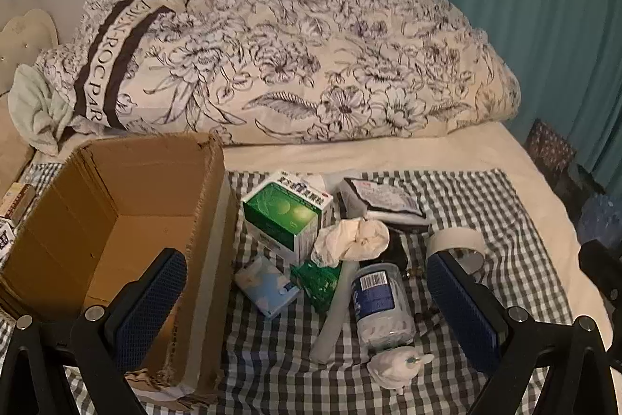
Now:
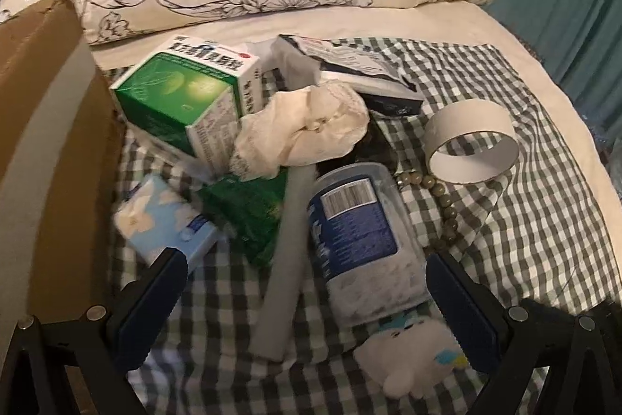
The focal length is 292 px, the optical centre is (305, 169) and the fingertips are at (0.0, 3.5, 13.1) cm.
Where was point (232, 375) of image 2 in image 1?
[298, 368]
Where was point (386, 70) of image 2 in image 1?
[407, 205]
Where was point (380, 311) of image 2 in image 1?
[384, 342]
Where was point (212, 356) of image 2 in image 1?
[288, 357]
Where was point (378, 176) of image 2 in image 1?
[391, 271]
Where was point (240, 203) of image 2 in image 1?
[314, 278]
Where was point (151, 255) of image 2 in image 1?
[258, 300]
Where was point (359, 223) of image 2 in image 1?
[377, 293]
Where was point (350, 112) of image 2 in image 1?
[380, 235]
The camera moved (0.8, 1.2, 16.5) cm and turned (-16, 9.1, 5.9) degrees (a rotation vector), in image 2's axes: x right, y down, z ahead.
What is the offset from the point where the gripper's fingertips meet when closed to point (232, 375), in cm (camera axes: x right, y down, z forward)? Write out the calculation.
In image 1: (298, 368)
Lens distortion: too large to triangulate
Estimated depth ≈ 13.4 cm
Right of the camera ≈ -4.2 cm
Down from the camera ≈ 11.9 cm
From the fingertips = (right, down, depth) - fingertips = (-4.2, 11.9, 13.4) - (0.0, 3.5, 13.1) = (-4.2, 8.4, 0.3) cm
Is that point where the fingertips would close? no
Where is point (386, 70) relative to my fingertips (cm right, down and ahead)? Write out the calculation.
In image 1: (407, 205)
Lens distortion: too large to triangulate
Estimated depth ≈ 22.8 cm
Right of the camera ≈ 6.8 cm
Down from the camera ≈ -8.2 cm
From the fingertips = (right, down, depth) - fingertips = (6.8, -8.2, 22.8) - (0.0, 3.5, 13.1) = (6.8, -11.7, 9.7) cm
Is that point where the fingertips would close? no
